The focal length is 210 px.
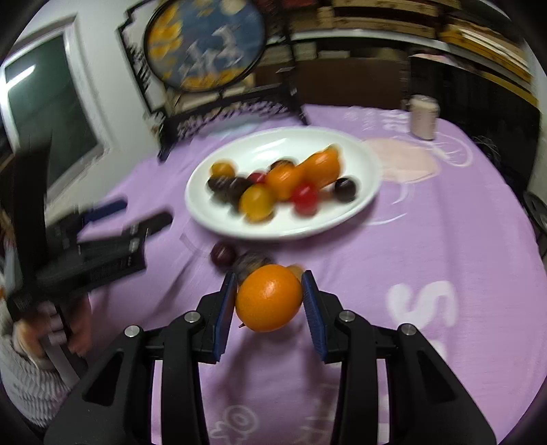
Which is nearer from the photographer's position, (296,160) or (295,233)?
(295,233)

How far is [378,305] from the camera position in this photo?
149 millimetres

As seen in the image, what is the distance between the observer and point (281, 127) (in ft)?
1.537

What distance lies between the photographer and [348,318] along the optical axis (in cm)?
7.5

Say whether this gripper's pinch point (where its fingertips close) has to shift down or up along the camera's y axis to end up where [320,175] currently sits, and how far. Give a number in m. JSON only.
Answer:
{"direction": "up", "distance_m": 0.086}

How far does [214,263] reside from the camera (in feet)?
0.641

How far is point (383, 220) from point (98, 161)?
1.436 metres

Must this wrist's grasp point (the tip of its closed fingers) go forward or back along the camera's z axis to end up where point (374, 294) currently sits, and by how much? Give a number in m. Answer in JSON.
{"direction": "forward", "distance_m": 0.027}

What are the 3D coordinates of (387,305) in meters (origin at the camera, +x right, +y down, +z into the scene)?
(0.096, 0.068, 0.146)

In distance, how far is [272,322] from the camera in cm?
9.9

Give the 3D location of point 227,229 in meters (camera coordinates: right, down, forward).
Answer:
(-0.041, 0.005, 0.193)

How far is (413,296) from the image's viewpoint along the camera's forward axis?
14.2cm

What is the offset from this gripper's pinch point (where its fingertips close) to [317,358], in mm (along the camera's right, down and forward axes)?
(33, 63, 1)

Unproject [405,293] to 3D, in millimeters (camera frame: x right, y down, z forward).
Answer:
(116, 60, 147)

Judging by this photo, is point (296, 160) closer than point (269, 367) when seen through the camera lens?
No

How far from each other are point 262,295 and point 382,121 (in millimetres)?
504

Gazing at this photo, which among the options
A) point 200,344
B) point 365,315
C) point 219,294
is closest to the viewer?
point 200,344

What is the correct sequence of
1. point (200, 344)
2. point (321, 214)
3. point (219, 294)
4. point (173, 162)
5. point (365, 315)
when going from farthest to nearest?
point (173, 162), point (321, 214), point (365, 315), point (219, 294), point (200, 344)

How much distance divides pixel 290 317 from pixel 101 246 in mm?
125

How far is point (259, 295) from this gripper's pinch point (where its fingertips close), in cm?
2.9

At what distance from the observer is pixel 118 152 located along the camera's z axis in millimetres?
1035

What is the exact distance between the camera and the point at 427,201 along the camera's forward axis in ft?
0.697

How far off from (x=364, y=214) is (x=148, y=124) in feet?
4.956

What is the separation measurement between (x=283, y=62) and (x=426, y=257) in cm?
119.0

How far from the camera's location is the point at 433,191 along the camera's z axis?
22.0cm

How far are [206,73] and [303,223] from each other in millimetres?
444
